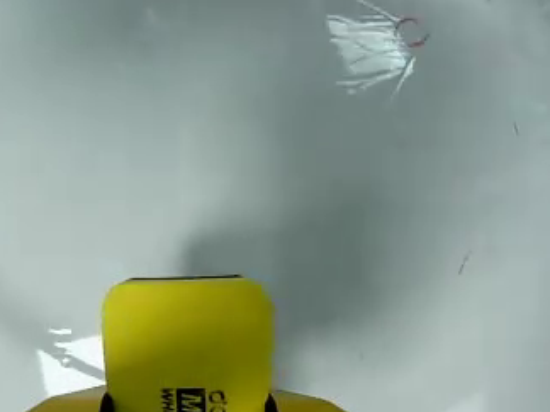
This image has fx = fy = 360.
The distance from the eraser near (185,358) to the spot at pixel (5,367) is 13.9 cm.
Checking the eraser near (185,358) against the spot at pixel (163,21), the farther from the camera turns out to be the spot at pixel (163,21).
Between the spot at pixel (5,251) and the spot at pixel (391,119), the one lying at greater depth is the spot at pixel (391,119).
